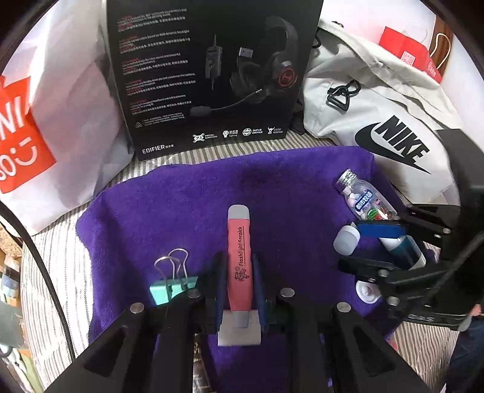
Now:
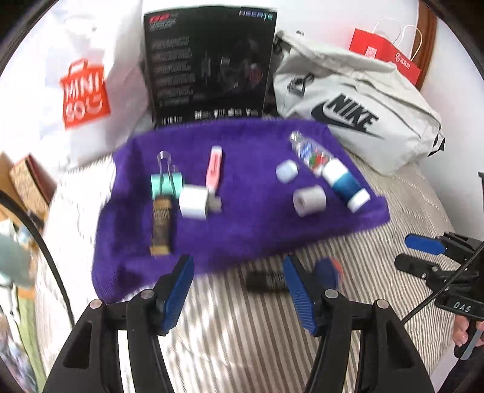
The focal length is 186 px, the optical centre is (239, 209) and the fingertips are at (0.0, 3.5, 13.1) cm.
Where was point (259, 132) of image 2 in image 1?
[297, 171]
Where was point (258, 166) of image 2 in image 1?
[302, 230]
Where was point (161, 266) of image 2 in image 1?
out of view
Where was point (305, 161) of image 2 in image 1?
[361, 216]
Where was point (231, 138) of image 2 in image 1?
[258, 182]
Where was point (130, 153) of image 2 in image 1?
[101, 226]
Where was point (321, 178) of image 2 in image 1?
[378, 241]
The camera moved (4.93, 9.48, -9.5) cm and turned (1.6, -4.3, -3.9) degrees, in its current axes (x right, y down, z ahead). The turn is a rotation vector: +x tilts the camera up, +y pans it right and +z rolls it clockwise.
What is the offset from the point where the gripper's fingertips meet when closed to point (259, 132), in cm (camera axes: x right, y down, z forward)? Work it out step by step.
Same point in image 1: (297, 171)
Lens distortion: small
Without the rotation = (297, 171) rotated by (-1.6, 4.3, 3.9) degrees = (315, 180)
Disparity in x = 315 - 259 = 56 px
Pixels from centre = 315 - 239 = 76 px
Depth = (focal length × move right - pixels from centre × move ahead) / disparity = (186 × 4.93 - 76 × (-9.5)) / 56 = (916.98 - (-722)) / 56 = 1638.98 / 56 = 29.3 cm
Right of the camera ≈ 3.5 cm
Down from the camera ≈ -13.0 cm
Offset = (right, down, depth) - fingertips = (3.5, -13.0, 29.3) - (0.0, 3.5, 13.1) = (3.5, -16.5, 16.2) cm
Between the fingers? no
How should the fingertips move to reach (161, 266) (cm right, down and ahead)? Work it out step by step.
Same point in image 1: out of view, so can't triangulate
Depth by eye ≈ 15.0 cm
Right of the camera ≈ -6.9 cm
Down from the camera ≈ 5.1 cm
Offset = (right, down, depth) - fingertips = (-6.9, 5.1, 15.0) - (0.0, 3.5, 13.1) = (-6.9, 1.6, 1.9) cm
Between the fingers? no
